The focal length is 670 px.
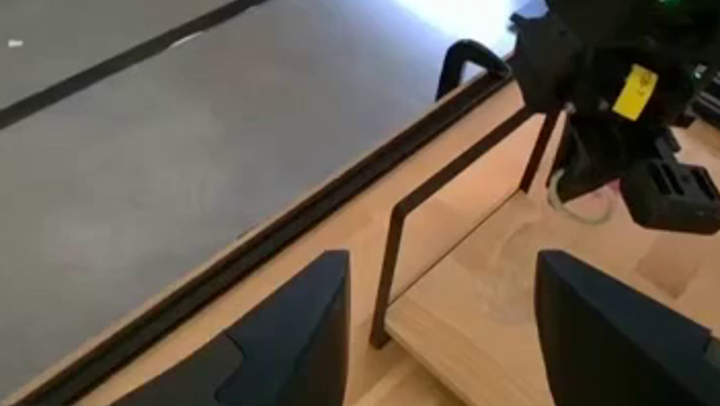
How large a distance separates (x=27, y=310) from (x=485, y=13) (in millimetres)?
1714

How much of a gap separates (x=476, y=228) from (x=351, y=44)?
1.645 metres

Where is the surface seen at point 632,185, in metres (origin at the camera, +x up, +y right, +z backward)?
(0.010, 0.146, -0.351)

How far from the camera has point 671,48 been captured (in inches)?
13.02

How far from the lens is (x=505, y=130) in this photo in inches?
19.43

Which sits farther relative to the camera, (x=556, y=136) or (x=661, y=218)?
(x=556, y=136)

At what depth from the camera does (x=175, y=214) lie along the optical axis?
1648 mm

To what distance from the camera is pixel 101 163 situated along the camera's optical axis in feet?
5.679

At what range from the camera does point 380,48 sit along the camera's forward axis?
2.139m

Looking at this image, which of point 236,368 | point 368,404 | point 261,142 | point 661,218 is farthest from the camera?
point 261,142

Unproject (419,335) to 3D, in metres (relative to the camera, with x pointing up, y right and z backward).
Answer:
(-0.102, 0.047, -0.522)

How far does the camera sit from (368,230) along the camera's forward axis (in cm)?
63.5

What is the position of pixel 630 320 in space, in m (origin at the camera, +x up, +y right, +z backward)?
(-0.014, 0.032, -0.079)

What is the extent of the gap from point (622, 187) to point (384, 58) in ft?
5.938

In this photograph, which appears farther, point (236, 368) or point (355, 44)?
point (355, 44)

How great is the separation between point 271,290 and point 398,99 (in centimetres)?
146.8

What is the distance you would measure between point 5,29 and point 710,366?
2.338 m

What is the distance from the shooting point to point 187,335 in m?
0.550

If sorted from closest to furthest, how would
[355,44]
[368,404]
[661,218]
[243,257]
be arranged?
[661,218]
[368,404]
[243,257]
[355,44]

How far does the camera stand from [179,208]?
1.658m

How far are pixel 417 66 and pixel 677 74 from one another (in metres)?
1.789

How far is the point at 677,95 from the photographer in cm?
35.6

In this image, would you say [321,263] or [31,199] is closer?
[321,263]
